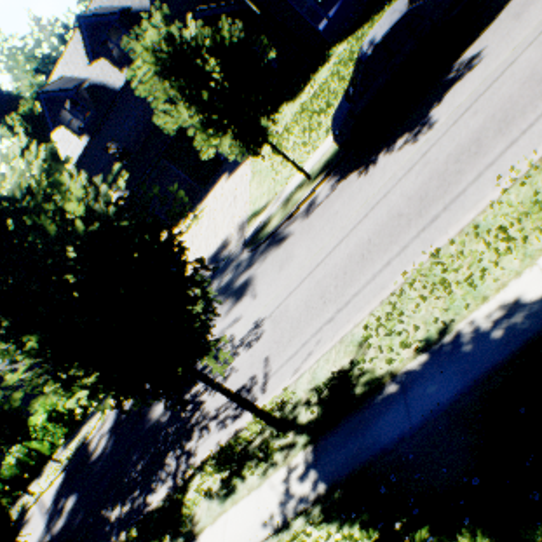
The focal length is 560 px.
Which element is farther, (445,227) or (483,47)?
(483,47)

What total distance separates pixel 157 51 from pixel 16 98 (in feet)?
193

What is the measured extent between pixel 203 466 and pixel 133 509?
3.84 m

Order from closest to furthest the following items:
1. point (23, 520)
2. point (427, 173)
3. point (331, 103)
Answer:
point (427, 173)
point (331, 103)
point (23, 520)

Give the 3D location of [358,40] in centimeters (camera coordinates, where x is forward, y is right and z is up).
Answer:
(2467, 380, 934)

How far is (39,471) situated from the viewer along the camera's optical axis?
30249mm

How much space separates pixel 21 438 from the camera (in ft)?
82.4

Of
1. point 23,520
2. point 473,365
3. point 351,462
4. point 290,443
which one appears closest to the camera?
point 473,365

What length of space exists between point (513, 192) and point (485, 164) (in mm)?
1642

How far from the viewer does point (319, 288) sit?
1221 centimetres

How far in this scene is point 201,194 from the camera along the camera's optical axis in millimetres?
37080

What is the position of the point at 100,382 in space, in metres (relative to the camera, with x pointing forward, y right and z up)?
(8.02, -2.37, -1.63)

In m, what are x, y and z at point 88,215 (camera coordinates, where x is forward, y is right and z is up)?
(8.01, -2.41, 0.67)

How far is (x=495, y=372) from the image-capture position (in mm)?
5799

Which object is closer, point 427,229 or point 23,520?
point 427,229

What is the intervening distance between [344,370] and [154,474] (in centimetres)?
760

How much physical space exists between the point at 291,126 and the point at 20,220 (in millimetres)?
19445

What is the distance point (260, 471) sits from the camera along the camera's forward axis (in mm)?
8939

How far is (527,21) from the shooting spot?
1170cm

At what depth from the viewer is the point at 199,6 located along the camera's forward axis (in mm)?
31800

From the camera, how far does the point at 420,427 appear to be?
6.25 metres

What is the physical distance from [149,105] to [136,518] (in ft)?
91.1

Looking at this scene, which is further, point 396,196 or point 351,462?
point 396,196
